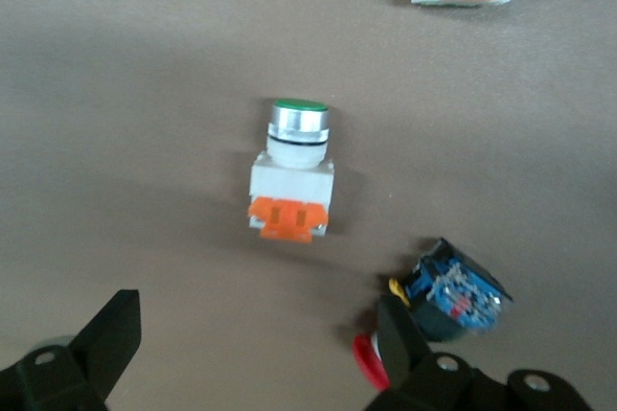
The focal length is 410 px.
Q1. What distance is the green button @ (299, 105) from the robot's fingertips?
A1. Close to 9.2 centimetres.

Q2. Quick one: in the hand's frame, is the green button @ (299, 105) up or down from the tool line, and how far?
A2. Shift 8.7 centimetres up.

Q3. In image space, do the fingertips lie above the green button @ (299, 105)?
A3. No.

